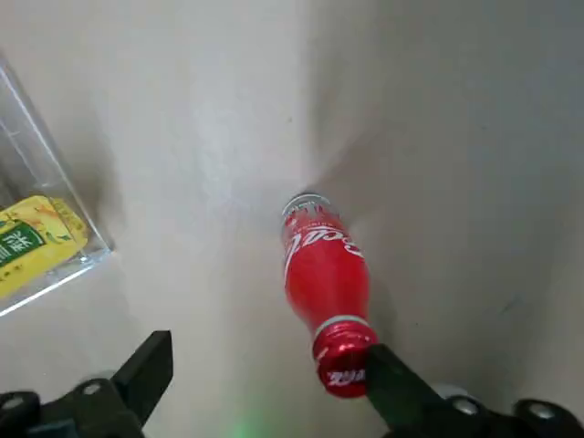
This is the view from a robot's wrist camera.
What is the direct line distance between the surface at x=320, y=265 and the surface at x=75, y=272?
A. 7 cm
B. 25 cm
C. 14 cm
B
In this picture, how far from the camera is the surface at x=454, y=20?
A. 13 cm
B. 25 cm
B
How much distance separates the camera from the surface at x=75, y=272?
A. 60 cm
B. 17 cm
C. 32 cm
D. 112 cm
C
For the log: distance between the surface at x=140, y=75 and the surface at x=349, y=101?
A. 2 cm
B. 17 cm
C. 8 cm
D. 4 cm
B
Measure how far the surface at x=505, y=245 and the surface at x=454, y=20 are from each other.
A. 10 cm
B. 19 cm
B
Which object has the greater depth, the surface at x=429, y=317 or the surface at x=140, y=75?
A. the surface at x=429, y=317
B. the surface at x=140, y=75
A
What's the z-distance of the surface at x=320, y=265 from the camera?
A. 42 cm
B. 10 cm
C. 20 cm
C
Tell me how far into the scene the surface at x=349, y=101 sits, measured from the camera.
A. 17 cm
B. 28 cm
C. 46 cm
B
